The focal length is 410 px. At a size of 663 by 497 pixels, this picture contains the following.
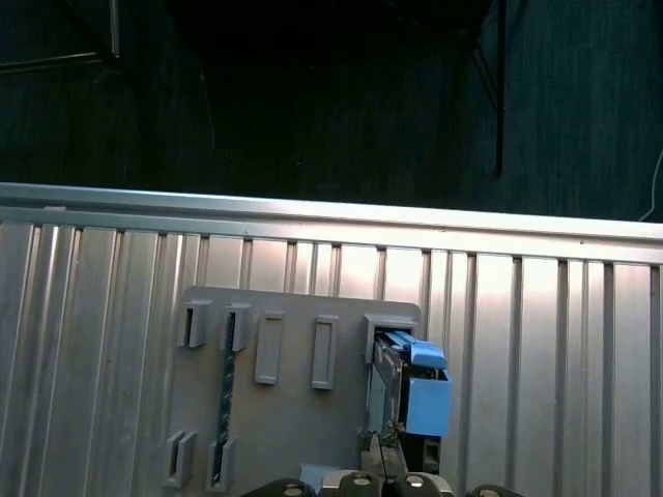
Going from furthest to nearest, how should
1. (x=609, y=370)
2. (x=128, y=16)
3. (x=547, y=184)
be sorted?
(x=128, y=16), (x=547, y=184), (x=609, y=370)

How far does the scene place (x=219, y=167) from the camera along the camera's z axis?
3.916 ft

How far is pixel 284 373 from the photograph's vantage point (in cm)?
34.4

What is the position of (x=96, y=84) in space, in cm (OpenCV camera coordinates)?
(-72.0, -51.8, 124.4)

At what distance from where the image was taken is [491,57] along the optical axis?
1.16 meters

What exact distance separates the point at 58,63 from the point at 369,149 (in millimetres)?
824

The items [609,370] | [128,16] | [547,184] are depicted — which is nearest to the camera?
[609,370]

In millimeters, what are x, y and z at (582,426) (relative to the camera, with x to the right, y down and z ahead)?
(212, 146, 342)

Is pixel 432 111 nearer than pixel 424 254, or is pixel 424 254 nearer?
pixel 424 254

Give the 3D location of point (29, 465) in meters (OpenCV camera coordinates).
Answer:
(-0.263, 0.185, 0.354)

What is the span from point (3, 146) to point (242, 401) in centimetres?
136.4

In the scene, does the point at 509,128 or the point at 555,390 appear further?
the point at 509,128

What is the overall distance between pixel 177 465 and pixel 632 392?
1.250ft

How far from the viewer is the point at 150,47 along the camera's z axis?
1.24m

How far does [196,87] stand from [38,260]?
999mm

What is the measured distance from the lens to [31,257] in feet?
1.21

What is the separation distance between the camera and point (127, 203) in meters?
0.37

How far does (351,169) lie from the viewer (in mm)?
1173

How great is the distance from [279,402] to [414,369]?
179mm

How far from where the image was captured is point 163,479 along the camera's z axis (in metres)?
0.35

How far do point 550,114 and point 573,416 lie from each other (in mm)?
1081

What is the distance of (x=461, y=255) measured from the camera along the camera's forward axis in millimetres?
360
